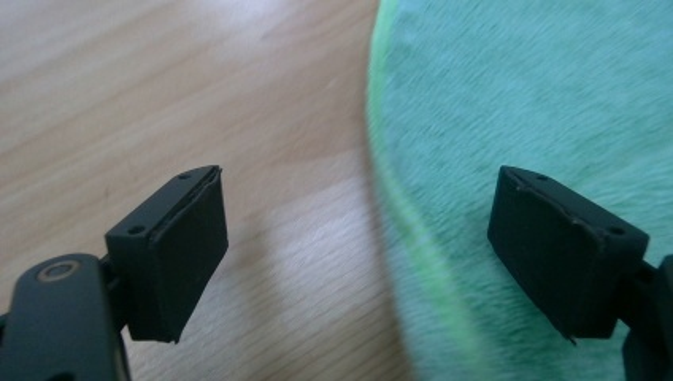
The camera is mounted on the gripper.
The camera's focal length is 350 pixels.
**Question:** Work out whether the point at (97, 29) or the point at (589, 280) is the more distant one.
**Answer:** The point at (97, 29) lies farther out.

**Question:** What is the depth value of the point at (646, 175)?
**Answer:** About 100 mm from the camera.

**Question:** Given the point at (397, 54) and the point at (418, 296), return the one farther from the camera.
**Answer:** Probably the point at (397, 54).

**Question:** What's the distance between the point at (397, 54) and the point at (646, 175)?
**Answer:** The distance is about 85 mm.

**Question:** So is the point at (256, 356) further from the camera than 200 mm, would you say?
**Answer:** No

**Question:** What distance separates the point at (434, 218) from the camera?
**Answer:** That's 101 mm.

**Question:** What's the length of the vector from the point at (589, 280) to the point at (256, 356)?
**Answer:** Straight line: 85 mm.

